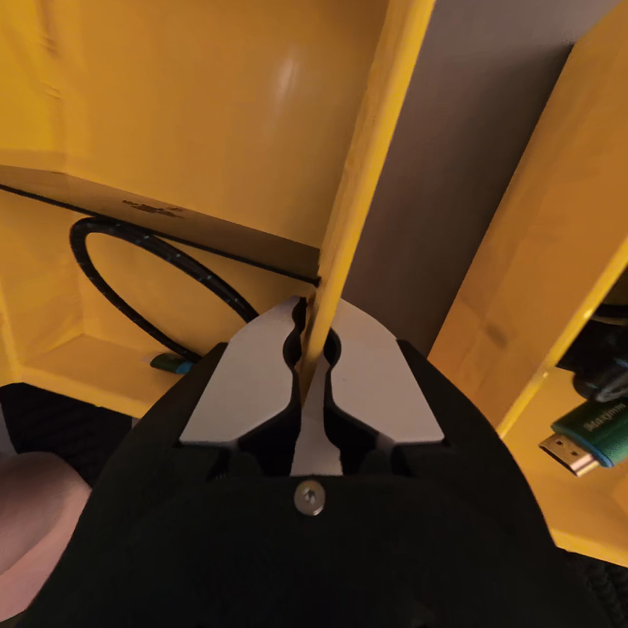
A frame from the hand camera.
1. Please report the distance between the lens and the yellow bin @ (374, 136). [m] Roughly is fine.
0.07 meters.
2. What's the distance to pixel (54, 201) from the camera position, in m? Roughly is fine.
I'd estimate 0.11 meters.
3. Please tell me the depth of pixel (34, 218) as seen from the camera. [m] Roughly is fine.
That's 0.17 meters.
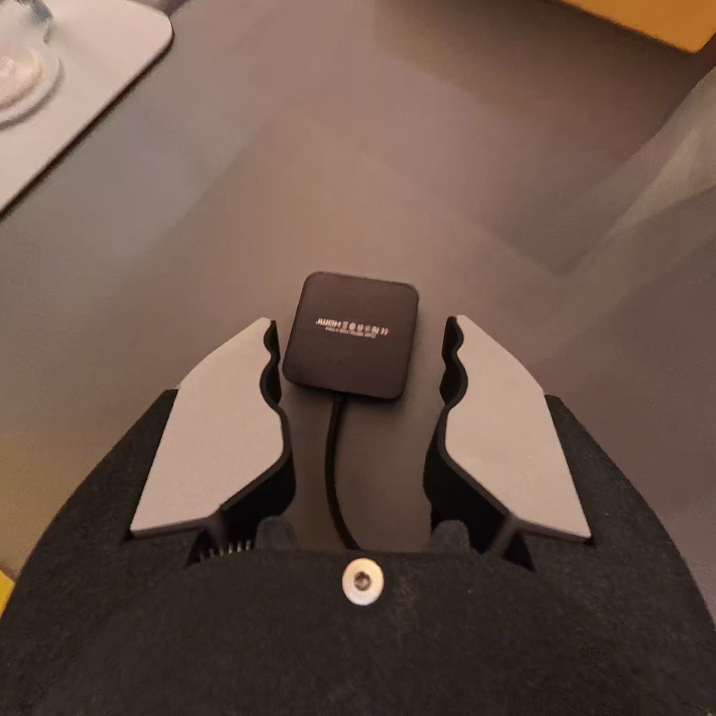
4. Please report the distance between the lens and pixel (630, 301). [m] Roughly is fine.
0.17 meters.
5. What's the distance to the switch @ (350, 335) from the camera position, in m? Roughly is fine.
I'd estimate 0.17 meters.
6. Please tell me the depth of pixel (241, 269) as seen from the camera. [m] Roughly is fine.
That's 0.20 meters.
